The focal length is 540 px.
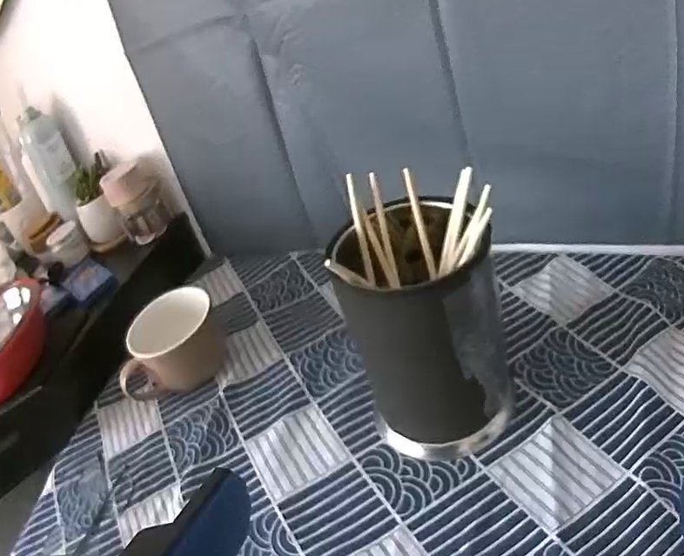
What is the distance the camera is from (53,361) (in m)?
0.542

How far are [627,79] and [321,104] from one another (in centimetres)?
30.1

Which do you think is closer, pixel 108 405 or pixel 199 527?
pixel 199 527

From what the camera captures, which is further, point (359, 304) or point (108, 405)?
point (108, 405)

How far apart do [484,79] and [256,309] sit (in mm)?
352

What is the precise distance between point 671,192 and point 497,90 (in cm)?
20.0

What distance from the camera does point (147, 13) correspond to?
54.0 cm

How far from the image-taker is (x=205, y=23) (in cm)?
52.5

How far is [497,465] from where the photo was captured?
14.61 inches

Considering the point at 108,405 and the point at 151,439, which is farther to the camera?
the point at 108,405

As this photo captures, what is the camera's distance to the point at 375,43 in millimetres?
475

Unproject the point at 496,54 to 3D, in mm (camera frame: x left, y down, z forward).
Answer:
(-129, -203, 438)

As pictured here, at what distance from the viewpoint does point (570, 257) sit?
20.73 inches

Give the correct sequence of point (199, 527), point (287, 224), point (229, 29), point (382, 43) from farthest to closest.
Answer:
point (287, 224) > point (229, 29) > point (382, 43) > point (199, 527)

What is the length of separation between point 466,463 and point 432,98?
33.2 cm

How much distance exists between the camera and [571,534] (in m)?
0.306

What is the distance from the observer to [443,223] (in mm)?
373

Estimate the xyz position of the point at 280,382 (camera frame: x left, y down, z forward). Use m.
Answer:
(0.061, 0.099, 0.510)

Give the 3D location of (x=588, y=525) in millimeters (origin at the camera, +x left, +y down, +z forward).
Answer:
(-161, 168, 307)

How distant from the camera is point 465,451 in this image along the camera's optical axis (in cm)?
38.6

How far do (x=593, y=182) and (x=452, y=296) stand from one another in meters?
0.269

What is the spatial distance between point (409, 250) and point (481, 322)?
3.28 inches

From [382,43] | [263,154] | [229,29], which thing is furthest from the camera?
[263,154]
